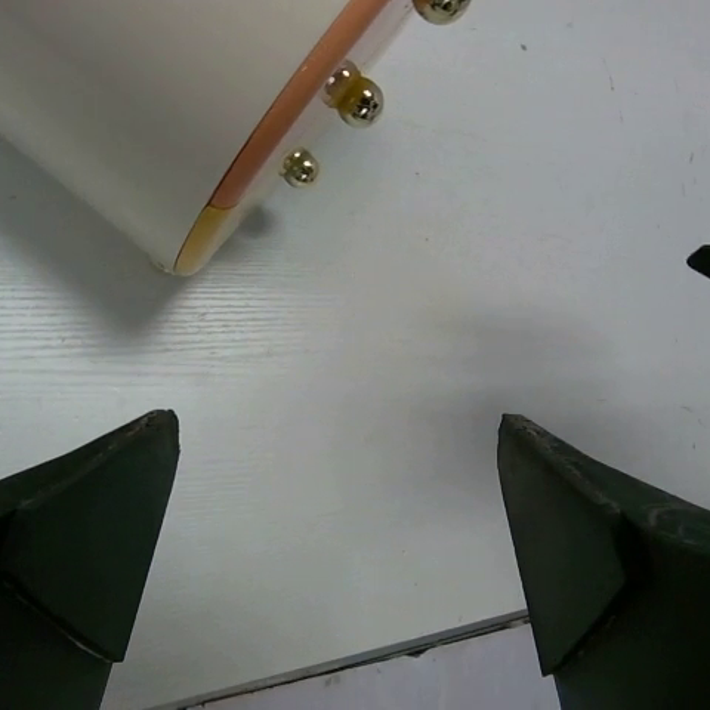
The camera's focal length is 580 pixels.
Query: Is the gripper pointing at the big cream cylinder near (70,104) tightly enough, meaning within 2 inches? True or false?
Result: false
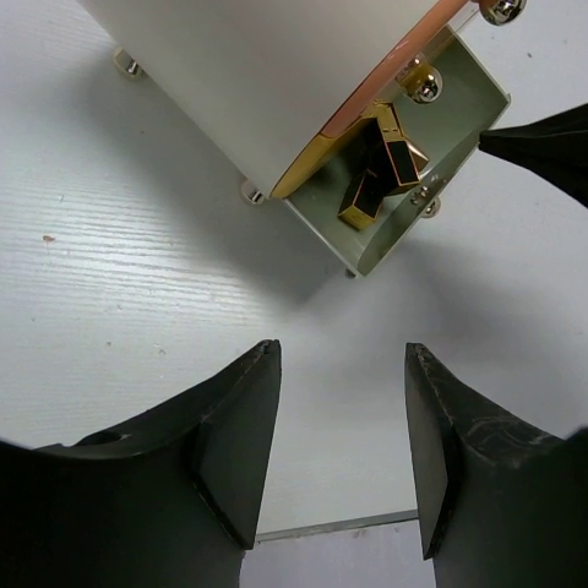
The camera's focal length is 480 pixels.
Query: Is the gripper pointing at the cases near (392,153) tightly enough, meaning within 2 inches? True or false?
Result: false
